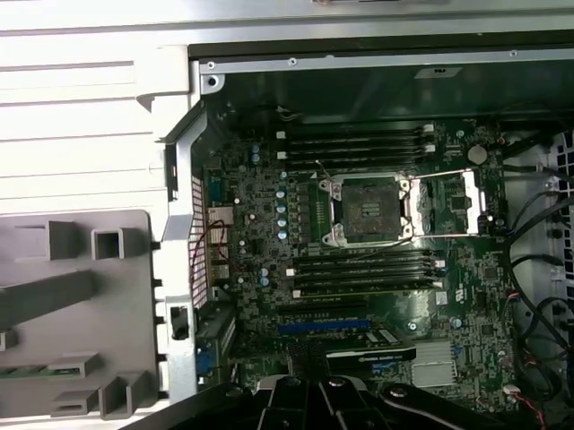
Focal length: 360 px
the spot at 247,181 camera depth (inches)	14.3
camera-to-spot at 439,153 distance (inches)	14.5
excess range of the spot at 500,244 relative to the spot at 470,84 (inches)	3.8
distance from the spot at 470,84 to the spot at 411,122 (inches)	3.8
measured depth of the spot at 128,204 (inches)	15.0
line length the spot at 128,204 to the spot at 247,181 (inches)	5.2
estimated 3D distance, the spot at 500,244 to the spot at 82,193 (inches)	17.5
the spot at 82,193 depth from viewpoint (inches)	14.9
